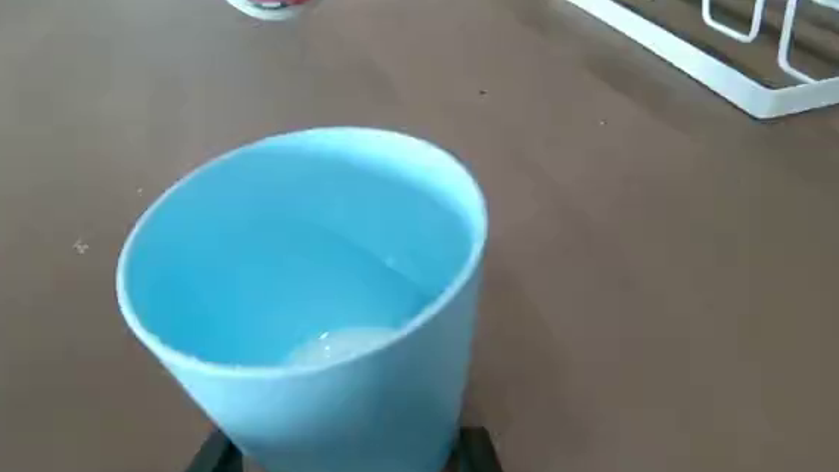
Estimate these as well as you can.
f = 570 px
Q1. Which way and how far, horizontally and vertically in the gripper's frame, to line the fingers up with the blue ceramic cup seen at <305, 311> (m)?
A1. 0.015 metres left, 0.033 metres up

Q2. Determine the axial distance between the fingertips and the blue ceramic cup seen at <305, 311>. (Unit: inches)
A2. 0.8 inches

